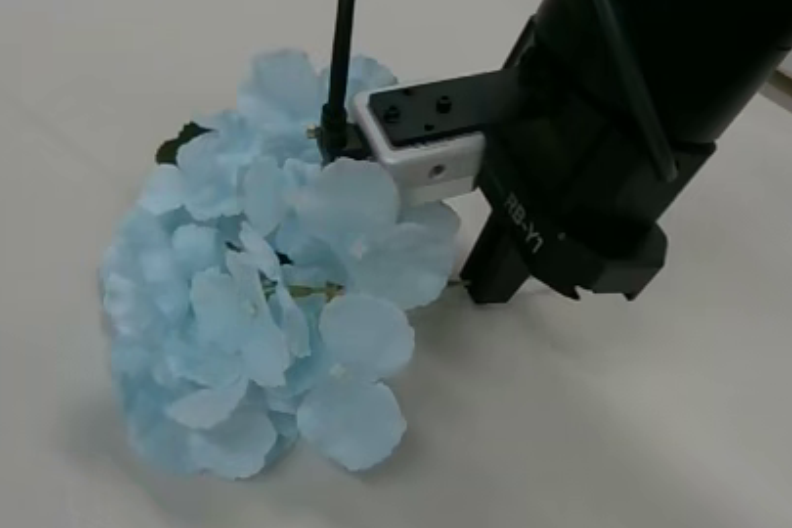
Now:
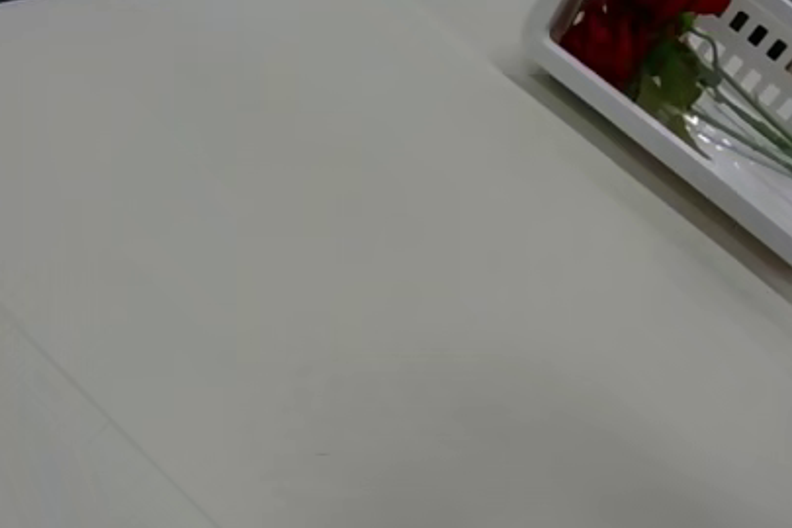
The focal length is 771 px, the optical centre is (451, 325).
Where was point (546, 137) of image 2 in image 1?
hidden
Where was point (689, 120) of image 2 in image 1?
hidden
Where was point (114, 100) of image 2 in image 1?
[185, 9]
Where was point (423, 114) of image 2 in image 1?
[479, 8]
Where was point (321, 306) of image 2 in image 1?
hidden
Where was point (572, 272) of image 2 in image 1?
hidden
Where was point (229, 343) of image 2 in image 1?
hidden
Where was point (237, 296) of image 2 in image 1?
hidden
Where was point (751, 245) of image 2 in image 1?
out of view
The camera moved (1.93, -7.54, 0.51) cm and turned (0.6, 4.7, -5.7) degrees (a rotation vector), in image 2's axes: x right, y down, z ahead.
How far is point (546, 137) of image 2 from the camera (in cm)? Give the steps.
Match in image 1: hidden, so can't triangulate
Estimated depth ≈ 64.2 cm
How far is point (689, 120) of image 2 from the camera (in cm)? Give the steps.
Match in image 1: hidden, so can't triangulate
Estimated depth ≈ 74.6 cm
